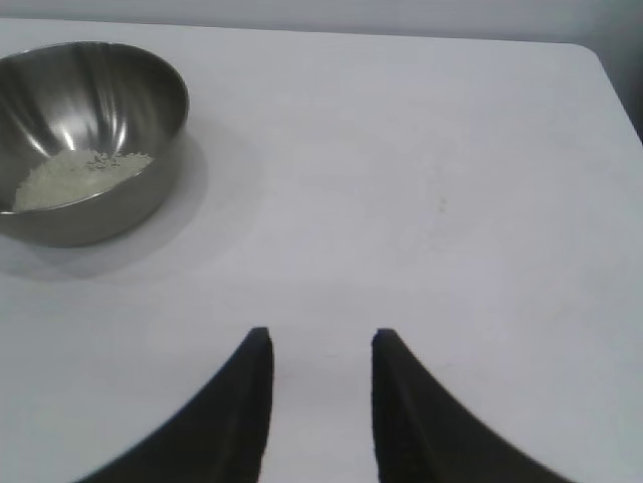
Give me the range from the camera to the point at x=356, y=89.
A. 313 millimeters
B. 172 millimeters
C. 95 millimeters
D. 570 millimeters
D
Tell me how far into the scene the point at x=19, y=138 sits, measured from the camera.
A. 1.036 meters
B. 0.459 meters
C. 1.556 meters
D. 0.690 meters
B
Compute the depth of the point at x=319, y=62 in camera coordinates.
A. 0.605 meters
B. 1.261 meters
A
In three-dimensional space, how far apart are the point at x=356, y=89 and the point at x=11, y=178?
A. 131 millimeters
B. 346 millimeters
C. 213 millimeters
B
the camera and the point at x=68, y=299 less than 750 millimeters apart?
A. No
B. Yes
B
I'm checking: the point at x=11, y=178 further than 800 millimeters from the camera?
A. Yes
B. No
B
